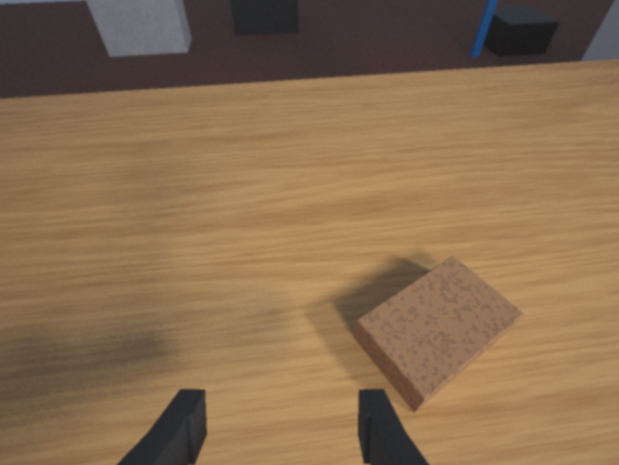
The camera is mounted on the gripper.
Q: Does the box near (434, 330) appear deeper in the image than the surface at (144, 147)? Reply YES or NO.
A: NO
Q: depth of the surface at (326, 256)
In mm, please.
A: 311 mm
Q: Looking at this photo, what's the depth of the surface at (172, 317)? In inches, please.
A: 10.7 in
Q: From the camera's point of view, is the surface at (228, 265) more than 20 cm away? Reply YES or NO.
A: YES
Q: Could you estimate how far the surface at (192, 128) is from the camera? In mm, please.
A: 460 mm
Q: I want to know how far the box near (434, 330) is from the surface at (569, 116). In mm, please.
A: 435 mm
